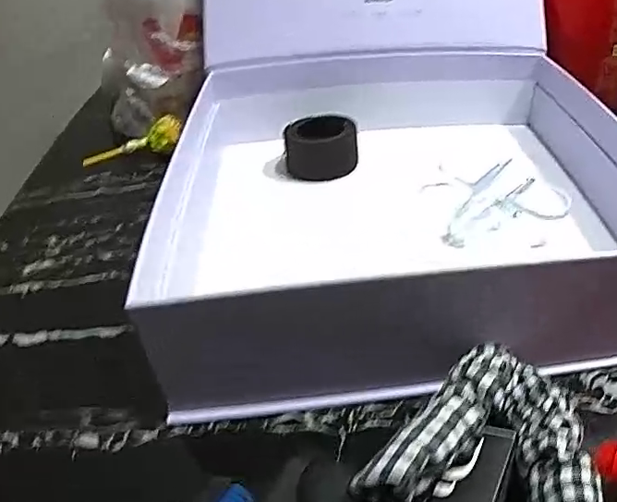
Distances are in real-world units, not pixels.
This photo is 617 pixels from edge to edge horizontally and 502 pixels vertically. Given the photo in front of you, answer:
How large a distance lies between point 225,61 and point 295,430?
245 mm

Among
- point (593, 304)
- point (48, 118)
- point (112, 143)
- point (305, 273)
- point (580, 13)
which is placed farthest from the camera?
point (48, 118)

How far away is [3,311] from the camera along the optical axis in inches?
11.06

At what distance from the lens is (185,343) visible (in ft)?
0.615

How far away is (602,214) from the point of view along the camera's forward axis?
27.8 cm

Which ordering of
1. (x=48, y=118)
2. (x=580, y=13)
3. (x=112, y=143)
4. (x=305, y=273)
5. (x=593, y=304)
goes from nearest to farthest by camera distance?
1. (x=593, y=304)
2. (x=305, y=273)
3. (x=580, y=13)
4. (x=112, y=143)
5. (x=48, y=118)

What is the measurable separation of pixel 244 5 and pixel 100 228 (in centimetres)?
16.4

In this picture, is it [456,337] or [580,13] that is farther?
[580,13]

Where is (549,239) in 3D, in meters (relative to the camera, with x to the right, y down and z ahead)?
(0.121, -0.007, 0.269)

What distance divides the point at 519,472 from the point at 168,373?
0.406 feet

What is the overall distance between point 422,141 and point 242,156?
117 mm

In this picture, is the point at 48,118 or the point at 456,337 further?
the point at 48,118

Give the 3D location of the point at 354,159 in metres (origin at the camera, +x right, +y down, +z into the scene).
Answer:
(0.026, -0.054, 0.334)

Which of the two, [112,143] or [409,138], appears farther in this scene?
[112,143]

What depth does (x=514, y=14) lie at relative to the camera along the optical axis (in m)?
0.341

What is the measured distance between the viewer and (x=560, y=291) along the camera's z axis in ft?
0.592

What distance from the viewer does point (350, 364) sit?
0.197 metres

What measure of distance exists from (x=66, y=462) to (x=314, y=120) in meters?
0.236

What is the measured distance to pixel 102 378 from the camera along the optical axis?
234mm

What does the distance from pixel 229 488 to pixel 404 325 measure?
97 mm

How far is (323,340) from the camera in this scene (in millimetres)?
189

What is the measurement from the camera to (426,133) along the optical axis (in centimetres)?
37.2

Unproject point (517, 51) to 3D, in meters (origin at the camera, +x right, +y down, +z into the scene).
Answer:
(0.132, -0.138, 0.346)
